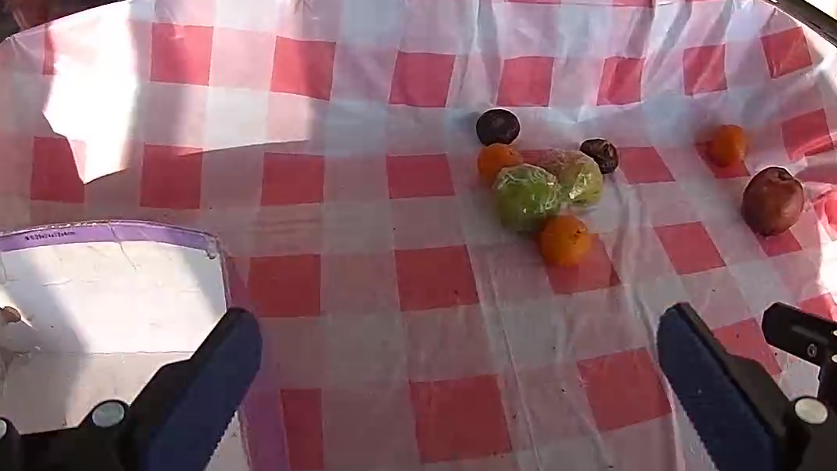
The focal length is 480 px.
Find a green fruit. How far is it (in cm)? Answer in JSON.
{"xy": [526, 193], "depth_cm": 37.0}
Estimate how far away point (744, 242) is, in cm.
40.2
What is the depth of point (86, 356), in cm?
25.4
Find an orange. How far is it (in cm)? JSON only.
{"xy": [565, 239], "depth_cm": 35.0}
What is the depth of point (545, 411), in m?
0.28
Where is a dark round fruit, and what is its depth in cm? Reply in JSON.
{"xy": [495, 125], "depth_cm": 45.8}
